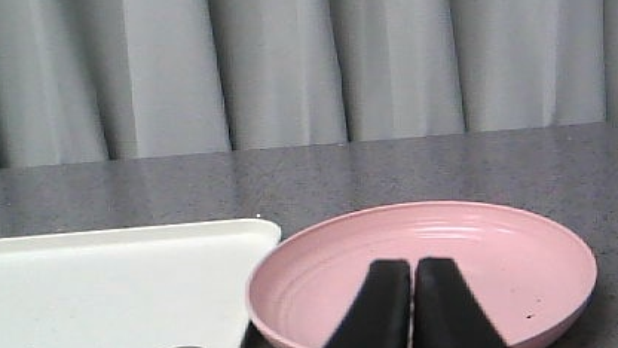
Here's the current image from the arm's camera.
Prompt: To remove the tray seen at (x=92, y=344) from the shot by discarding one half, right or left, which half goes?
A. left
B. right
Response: A

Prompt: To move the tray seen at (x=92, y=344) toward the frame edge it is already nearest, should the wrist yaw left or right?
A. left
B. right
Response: B

